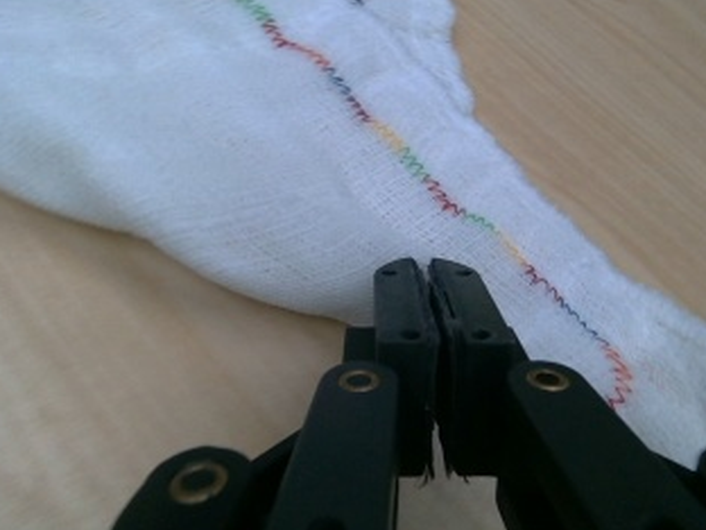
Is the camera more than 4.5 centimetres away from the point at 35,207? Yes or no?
Yes
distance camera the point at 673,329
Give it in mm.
113 millimetres
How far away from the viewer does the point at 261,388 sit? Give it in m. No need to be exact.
0.10 metres
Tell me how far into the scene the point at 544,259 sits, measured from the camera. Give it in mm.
114 millimetres
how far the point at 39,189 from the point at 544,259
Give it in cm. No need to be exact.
11 centimetres
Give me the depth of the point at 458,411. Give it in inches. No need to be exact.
3 inches
